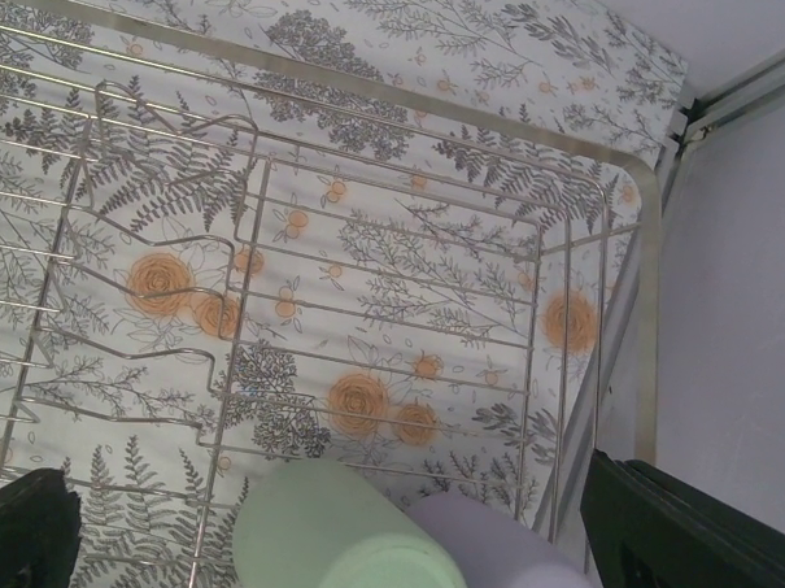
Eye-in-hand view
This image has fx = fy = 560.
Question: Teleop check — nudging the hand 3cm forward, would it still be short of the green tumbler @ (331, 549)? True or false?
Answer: True

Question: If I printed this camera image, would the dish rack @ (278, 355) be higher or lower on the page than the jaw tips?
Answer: Higher

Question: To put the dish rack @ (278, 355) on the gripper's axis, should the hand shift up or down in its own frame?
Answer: Down

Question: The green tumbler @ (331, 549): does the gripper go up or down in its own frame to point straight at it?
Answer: Down

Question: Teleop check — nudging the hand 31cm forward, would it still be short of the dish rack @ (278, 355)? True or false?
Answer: False

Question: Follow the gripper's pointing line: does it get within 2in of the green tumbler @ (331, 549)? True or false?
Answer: False

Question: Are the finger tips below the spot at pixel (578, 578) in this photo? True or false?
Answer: False

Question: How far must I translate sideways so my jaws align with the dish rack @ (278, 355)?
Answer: Left by 1.7in

